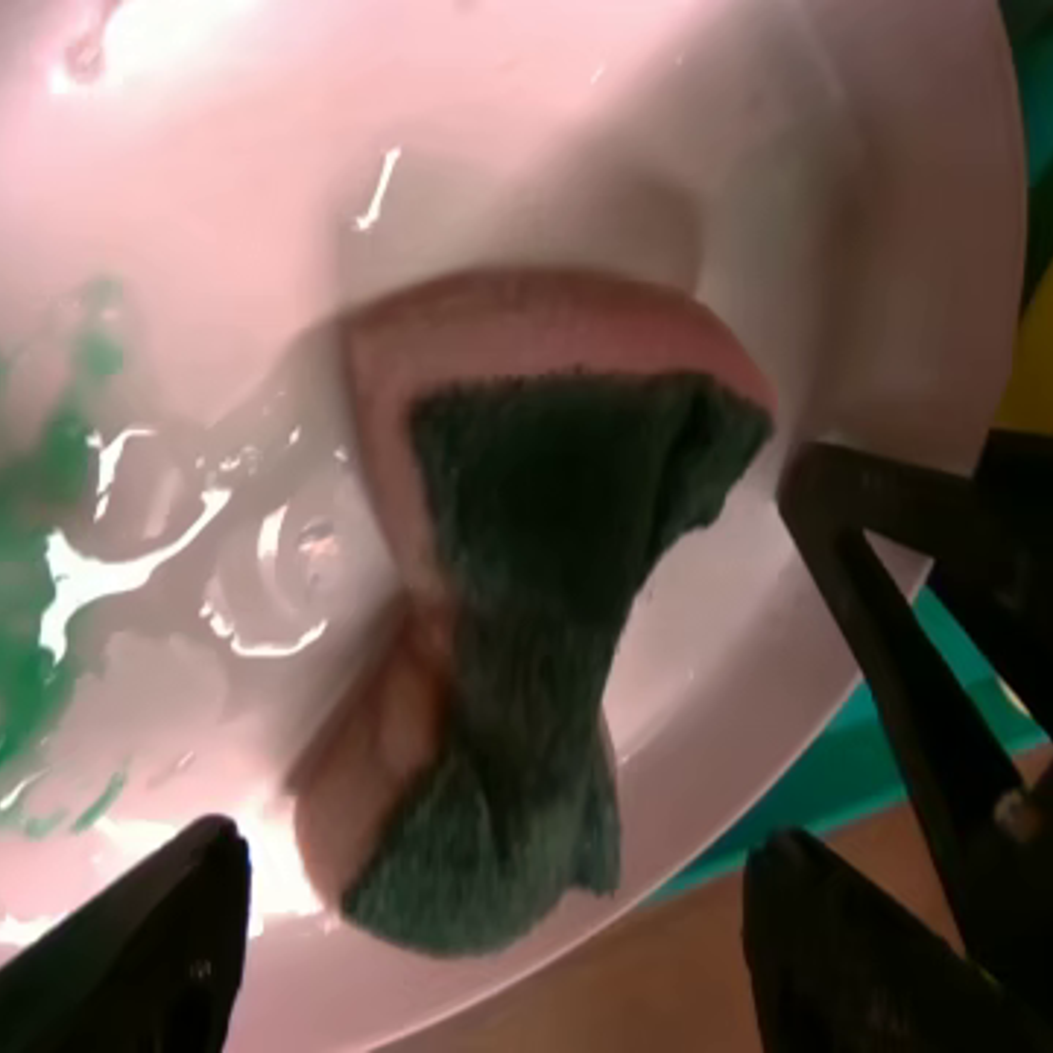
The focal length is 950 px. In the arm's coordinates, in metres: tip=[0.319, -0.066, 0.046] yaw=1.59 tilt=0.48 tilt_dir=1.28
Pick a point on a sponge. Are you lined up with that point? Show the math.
Sponge: pixel (542, 586)
Spot straight below the gripper: (338, 594)
Offset right in the image ≈ 0.016 m
Offset up in the image ≈ 0.016 m
Image right, in the arm's axes = (cos(yaw), sin(yaw)) = (cos(1.59), sin(1.59)) = (-0.019, 1.000)
Image up, in the arm's axes = (-sin(yaw), cos(yaw)) = (-1.000, -0.019)
Move = offset right · image right + offset up · image up = 0.016 · (-0.019, 1.000) + 0.016 · (-1.000, -0.019) = (-0.016, 0.016) m
New position = tip + move = (0.319, -0.066) + (-0.016, 0.016) = (0.303, -0.050) m
Distance to move = √((-0.016)² + 0.016²) = 0.023 m
Lined up (within 0.02 m)? 0.023 ≥ 0.02, so no
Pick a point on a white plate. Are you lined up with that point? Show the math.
White plate: pixel (147, 293)
Spot straight below the gripper: (338, 594)
Offset right in the image ≈ -0.016 m
Offset up in the image ≈ 0.046 m
Image right, in the arm's axes = (cos(yaw), sin(yaw)) = (cos(1.59), sin(1.59)) = (-0.019, 1.000)
Image up, in the arm's axes = (-sin(yaw), cos(yaw)) = (-1.000, -0.019)
Move = offset right · image right + offset up · image up = -0.016 · (-0.019, 1.000) + 0.046 · (-1.000, -0.019) = (-0.046, -0.017) m
New position = tip + move = (0.319, -0.066) + (-0.046, -0.017) = (0.273, -0.083) m
Distance to move = √((-0.046)² + (-0.017)²) = 0.049 m
Lined up (within 0.02 m)? 0.049 ≥ 0.02, so no
